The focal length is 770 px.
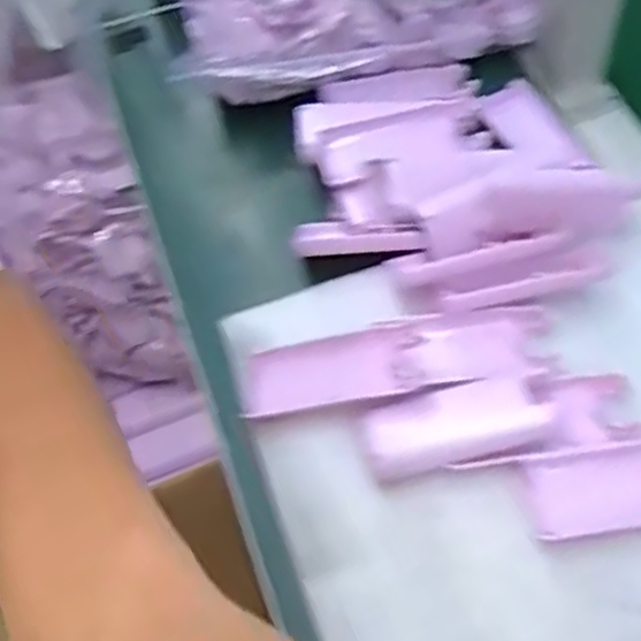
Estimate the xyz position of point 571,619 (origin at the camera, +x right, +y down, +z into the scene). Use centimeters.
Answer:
(12.3, 14.6, 36.1)

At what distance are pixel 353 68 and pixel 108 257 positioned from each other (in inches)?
9.05

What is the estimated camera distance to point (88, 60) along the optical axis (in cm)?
73.3

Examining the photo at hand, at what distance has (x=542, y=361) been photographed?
1.362 ft

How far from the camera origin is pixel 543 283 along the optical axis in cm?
42.8

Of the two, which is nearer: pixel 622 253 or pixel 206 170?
pixel 622 253

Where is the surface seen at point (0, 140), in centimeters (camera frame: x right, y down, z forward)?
(-24.6, -13.9, 62.4)

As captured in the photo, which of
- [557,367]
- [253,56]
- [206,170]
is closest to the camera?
[557,367]

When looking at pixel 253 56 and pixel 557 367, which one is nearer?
pixel 557 367

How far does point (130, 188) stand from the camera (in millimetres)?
602

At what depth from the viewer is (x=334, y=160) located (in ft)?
1.630

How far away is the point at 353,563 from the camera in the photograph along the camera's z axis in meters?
0.390

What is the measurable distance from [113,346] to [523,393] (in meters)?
0.365

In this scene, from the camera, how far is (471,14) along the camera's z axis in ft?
1.785

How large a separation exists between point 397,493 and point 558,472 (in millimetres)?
84

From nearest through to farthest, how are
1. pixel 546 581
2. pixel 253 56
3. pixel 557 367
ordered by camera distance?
pixel 546 581 < pixel 557 367 < pixel 253 56

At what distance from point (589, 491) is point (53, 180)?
44.6cm

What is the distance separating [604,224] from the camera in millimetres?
438

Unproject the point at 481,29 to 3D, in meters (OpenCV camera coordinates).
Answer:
(0.118, -0.211, 0.551)

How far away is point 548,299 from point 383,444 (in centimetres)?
12.9

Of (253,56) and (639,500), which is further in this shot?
(253,56)

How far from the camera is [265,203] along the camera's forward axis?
58.5cm

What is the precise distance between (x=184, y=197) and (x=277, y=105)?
9.9 cm
